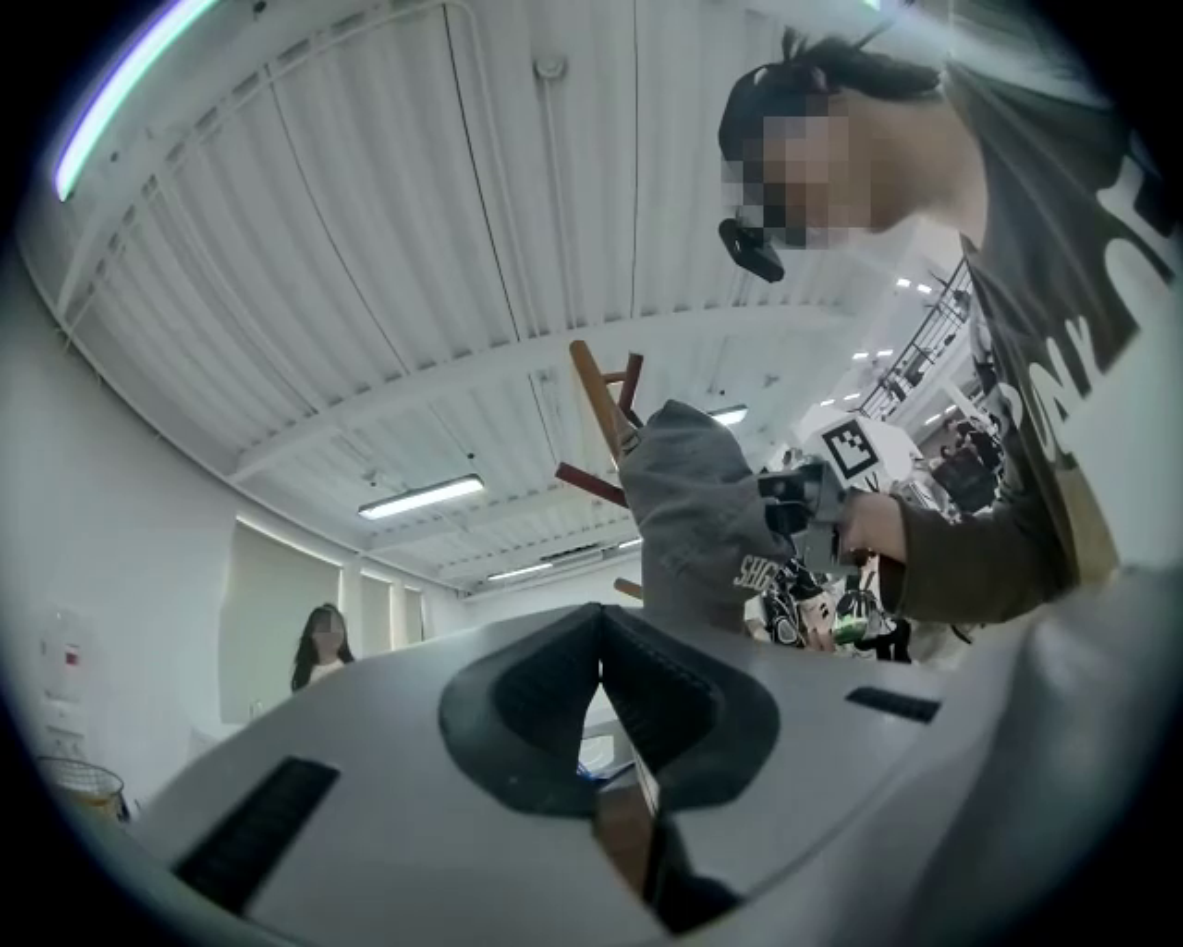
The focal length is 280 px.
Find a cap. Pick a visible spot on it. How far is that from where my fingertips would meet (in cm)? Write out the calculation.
Where the fingertips would meet: pixel (613, 600), depth ≈ 11.0 cm
Cap: pixel (695, 520), depth ≈ 18.2 cm
Forward = object depth - fingertip depth = 18.2 - 11.0 = 7.2 cm
Right of the fingertips ≈ 6.1 cm
Down from the fingertips ≈ -2.1 cm
Straight-line distance = √(forward² + right² + down²) = √(7.2² + 6.1² + (-2.1)²) = 9.7 cm
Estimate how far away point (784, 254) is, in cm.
140.2
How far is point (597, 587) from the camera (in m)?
4.461
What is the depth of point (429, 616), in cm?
382.9
